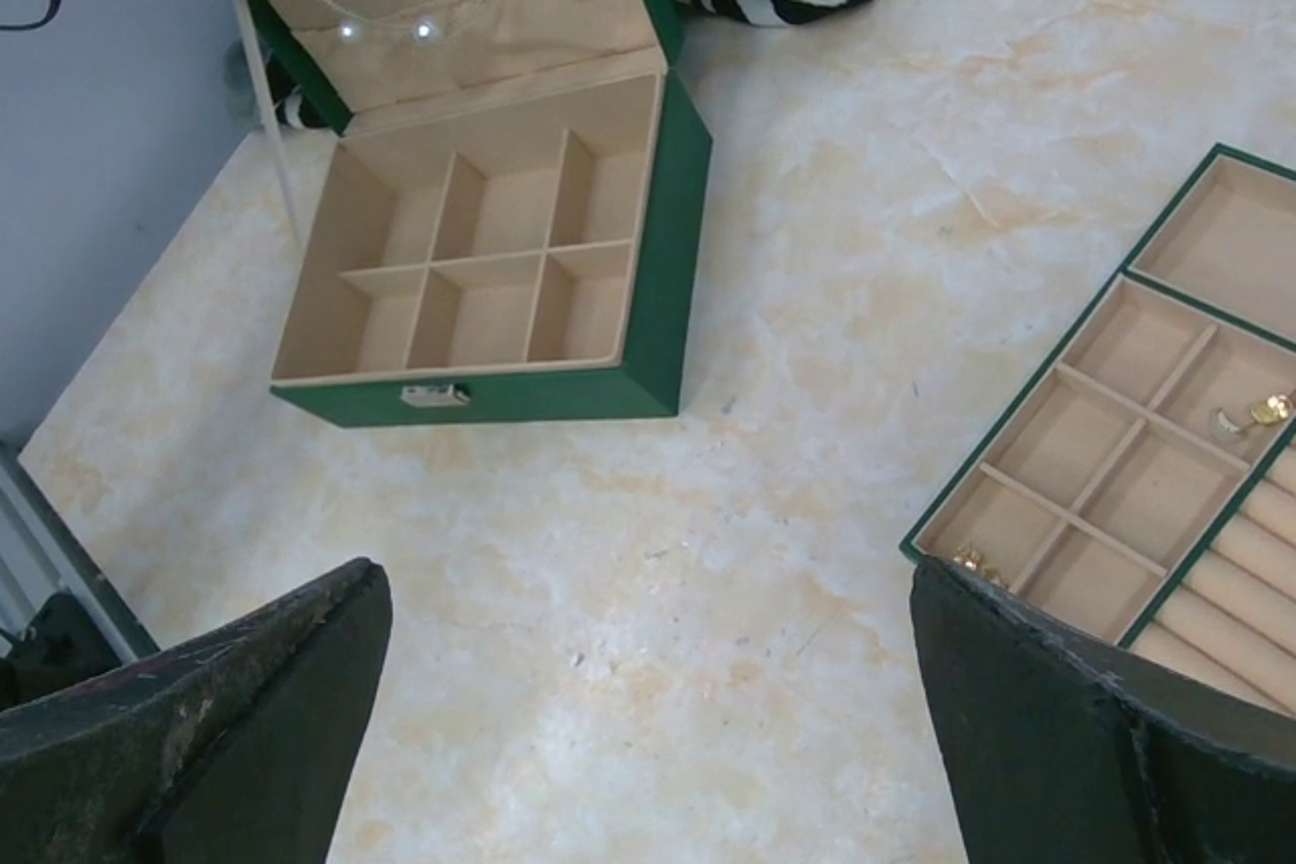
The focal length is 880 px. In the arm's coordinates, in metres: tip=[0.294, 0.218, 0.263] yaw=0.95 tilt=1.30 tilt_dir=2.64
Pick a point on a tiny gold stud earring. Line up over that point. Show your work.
Tiny gold stud earring: pixel (1276, 407)
Spot straight below the gripper: (888, 729)
Error right in the picture ≈ 0.162 m
Error up in the picture ≈ 0.112 m
Picture right, in the arm's axes = (cos(yaw), sin(yaw)) = (cos(0.95), sin(0.95)) = (0.582, 0.813)
Picture up, in the arm's axes = (-sin(yaw), cos(yaw)) = (-0.813, 0.582)
Move = error right × picture right + error up × picture up = 0.162 × (0.582, 0.813) + 0.112 × (-0.813, 0.582) = (0.003, 0.197) m
New position = tip + move = (0.294, 0.218) + (0.003, 0.197) = (0.297, 0.415) m
Length of the move = √(0.003² + 0.197²) = 0.197 m
Already lined up (within 0.02 m)? 0.197 ≥ 0.02, so no
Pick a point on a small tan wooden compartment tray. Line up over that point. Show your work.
Small tan wooden compartment tray: pixel (1254, 531)
Spot straight below the gripper: (888, 729)
Error right in the picture ≈ 0.140 m
Error up in the picture ≈ 0.060 m
Picture right, in the arm's axes = (cos(yaw), sin(yaw)) = (cos(0.95), sin(0.95)) = (0.582, 0.813)
Picture up, in the arm's axes = (-sin(yaw), cos(yaw)) = (-0.813, 0.582)
Move = error right × picture right + error up × picture up = 0.140 × (0.582, 0.813) + 0.060 × (-0.813, 0.582) = (0.033, 0.149) m
New position = tip + move = (0.294, 0.218) + (0.033, 0.149) = (0.327, 0.367) m
Length of the move = √(0.033² + 0.149²) = 0.153 m
Already lined up (within 0.02 m)? 0.153 ≥ 0.02, so no
